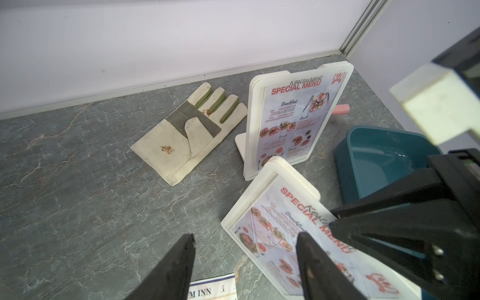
Would a 30mm advance of the TCP along its approach vector fall short of the SPECIAL MENU sheet at (280, 225)? (yes/no)

yes

Right or left: which way to slide the gripper toward the SPECIAL MENU sheet at (280, 225)? Reply in plain English.

Right for the SPECIAL MENU sheet at (280, 225).

